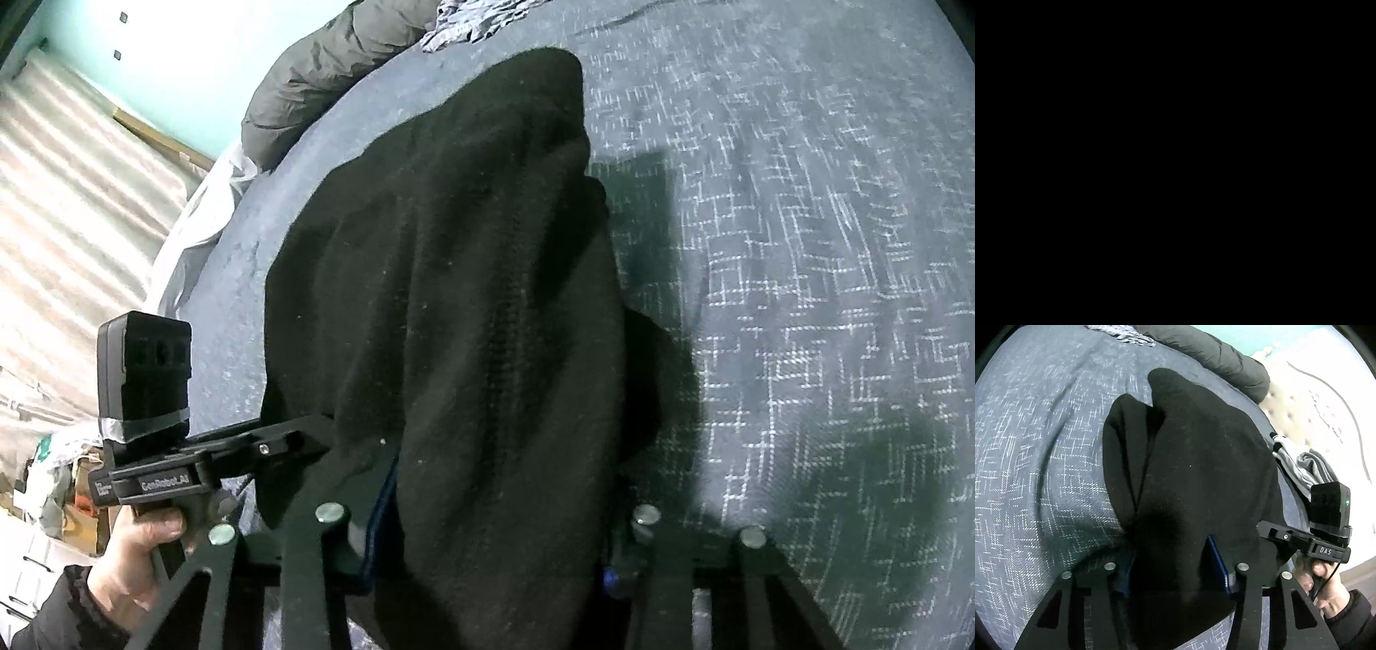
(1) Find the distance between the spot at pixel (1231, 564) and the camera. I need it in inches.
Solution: 2.9 inches
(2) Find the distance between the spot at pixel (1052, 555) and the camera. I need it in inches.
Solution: 2.6 inches
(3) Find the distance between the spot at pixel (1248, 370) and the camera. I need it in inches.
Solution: 22.8 inches
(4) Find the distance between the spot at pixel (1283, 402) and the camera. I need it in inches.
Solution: 25.7 inches
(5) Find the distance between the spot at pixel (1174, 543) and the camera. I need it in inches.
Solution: 3.5 inches
